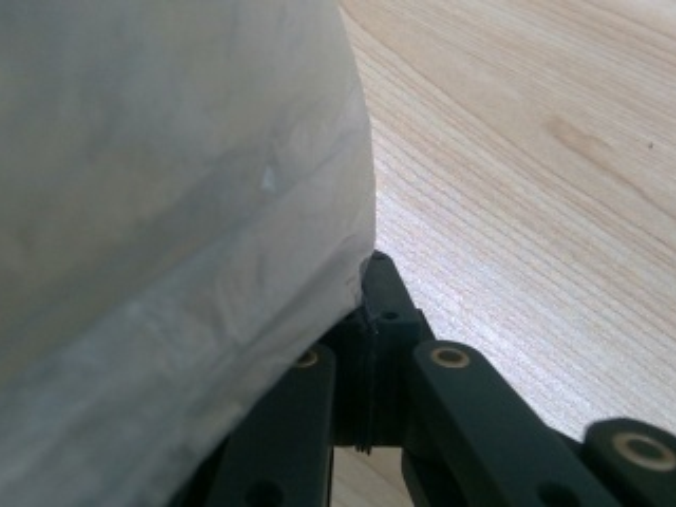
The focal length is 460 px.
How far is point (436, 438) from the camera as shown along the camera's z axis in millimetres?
63

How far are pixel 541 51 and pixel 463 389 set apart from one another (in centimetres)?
13.7

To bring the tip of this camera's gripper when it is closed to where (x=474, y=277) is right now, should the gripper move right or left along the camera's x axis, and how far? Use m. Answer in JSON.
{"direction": "right", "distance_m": 0.040}

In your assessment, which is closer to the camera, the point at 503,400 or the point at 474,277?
the point at 503,400

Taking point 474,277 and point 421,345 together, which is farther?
point 474,277

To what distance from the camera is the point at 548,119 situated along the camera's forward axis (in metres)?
0.152

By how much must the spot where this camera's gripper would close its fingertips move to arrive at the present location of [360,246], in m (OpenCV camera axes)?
(0.005, -0.008, 0.005)

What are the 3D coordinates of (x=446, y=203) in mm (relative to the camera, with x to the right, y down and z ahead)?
(34, -16, 148)

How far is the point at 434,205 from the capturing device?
148 mm

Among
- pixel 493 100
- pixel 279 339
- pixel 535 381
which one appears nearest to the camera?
pixel 279 339

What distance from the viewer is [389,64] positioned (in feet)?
0.533

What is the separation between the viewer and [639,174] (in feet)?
0.476

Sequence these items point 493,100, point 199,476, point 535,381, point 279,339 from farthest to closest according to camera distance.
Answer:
point 493,100 → point 535,381 → point 279,339 → point 199,476

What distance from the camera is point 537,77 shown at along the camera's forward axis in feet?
0.511

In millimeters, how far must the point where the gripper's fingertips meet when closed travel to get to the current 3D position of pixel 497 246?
57

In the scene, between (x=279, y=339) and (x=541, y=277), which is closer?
(x=279, y=339)

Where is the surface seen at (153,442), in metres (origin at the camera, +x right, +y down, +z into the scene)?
(-0.025, 0.025, 0.060)

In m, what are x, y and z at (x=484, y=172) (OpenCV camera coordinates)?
(0.046, -0.026, 0.150)

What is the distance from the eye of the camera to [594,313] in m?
0.137

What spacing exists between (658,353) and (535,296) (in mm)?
34

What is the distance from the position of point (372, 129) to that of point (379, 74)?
21 millimetres

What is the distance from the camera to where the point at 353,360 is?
0.081 m

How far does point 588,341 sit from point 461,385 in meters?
0.088

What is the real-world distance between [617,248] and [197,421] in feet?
0.427

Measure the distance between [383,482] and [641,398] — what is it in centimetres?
7.4

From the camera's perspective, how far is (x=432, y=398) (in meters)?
0.065

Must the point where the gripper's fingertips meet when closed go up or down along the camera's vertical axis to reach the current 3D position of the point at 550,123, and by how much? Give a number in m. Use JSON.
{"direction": "up", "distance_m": 0.048}
